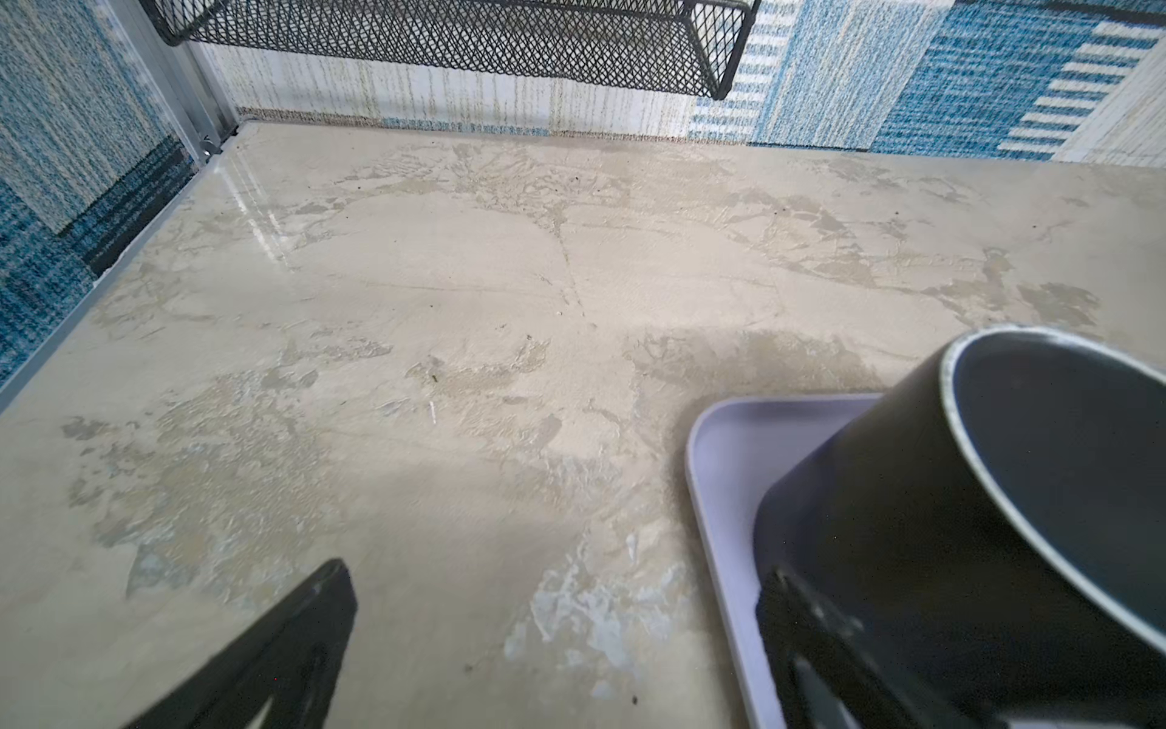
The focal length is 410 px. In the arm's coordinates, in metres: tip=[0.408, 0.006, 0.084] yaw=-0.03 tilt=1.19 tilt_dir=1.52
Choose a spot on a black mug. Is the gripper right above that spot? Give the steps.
Black mug: pixel (969, 520)
Spot straight below the gripper: (544, 640)
Gap right in the picture: about 0.087 m
Gap up in the picture: about 0.008 m
Picture right, in the arm's axes = (cos(yaw), sin(yaw)) = (cos(-0.03), sin(-0.03)) = (1.000, -0.030)
Picture up, in the arm's axes = (-sin(yaw), cos(yaw)) = (0.030, 1.000)
Move = gap right * picture right + gap up * picture up = 0.087 * (1.000, -0.030) + 0.008 * (0.030, 1.000) = (0.087, 0.005) m
Target = tip + move = (0.408, 0.006) + (0.087, 0.005) = (0.495, 0.011) m
Distance to move = sqrt(0.087^2 + 0.005^2) = 0.087 m
Lined up (within 0.02 m)? 0.087 >= 0.02, so no
